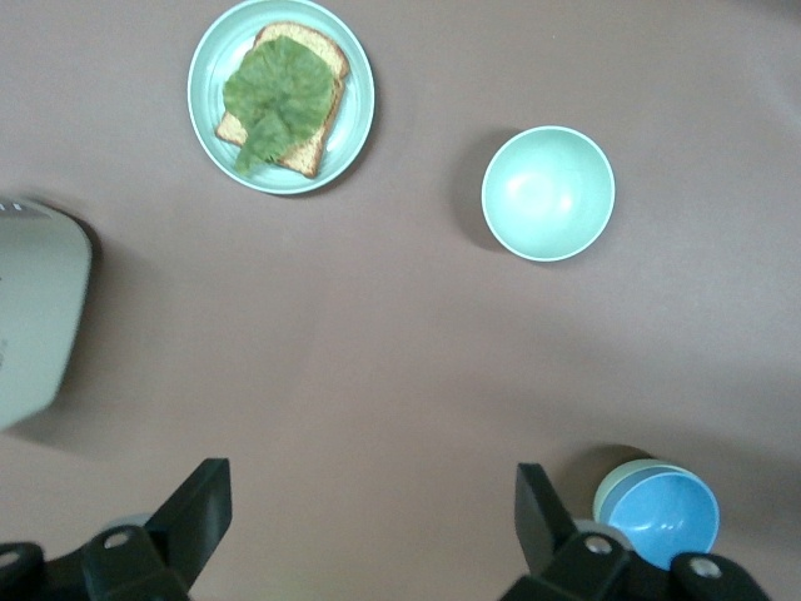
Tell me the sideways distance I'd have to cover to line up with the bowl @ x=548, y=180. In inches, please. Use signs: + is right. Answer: 6.6
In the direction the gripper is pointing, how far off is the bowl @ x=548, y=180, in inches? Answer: 15.0
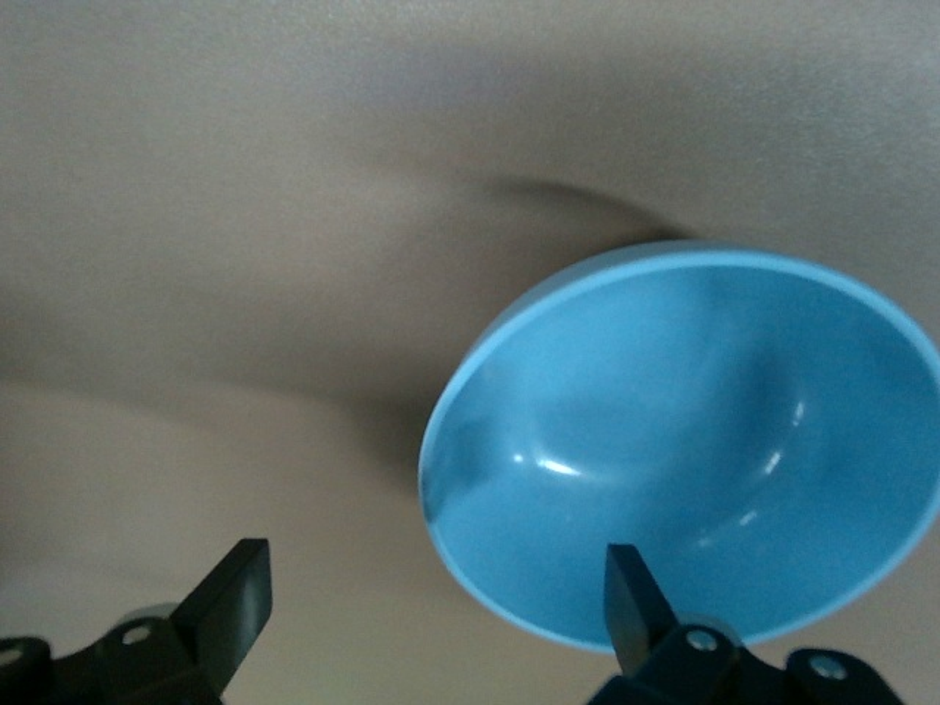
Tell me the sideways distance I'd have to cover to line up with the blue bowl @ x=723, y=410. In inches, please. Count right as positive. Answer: 3.7
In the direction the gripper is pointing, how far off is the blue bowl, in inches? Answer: 1.1
